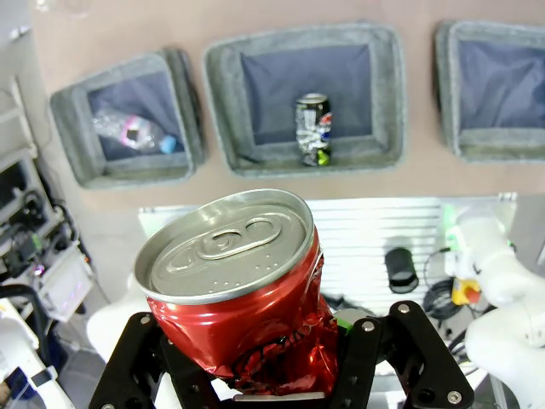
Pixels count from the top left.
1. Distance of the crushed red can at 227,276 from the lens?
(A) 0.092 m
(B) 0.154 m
(A)
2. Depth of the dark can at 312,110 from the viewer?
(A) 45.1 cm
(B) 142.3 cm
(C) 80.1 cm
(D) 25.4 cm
(A)
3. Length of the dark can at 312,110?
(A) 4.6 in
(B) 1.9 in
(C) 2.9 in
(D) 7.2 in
(A)
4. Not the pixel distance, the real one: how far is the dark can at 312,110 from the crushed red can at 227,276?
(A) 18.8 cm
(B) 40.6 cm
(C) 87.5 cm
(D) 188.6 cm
(B)
